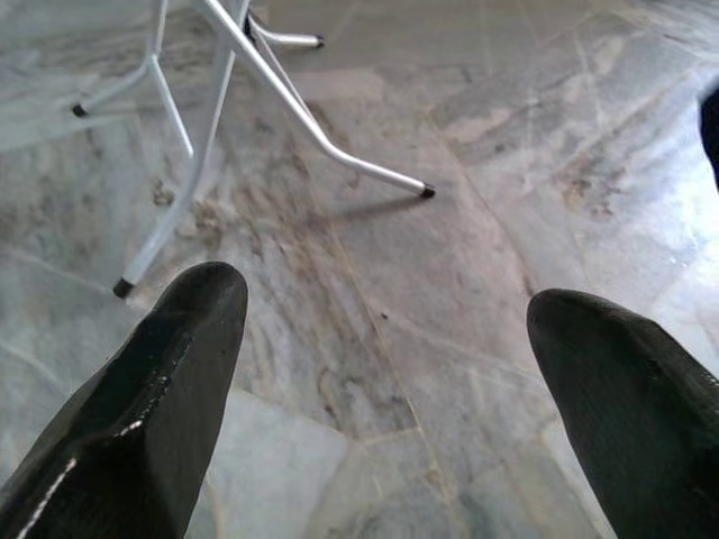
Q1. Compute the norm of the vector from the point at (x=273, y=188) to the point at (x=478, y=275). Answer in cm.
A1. 44.4

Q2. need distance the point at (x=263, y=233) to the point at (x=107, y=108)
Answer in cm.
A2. 51.4

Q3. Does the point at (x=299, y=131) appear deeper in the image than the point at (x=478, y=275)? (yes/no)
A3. yes

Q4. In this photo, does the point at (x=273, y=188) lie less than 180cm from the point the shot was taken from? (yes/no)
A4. yes

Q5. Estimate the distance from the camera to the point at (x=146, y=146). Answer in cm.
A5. 97.5

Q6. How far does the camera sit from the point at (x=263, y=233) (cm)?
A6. 87.9

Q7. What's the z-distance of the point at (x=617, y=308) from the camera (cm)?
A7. 8.1

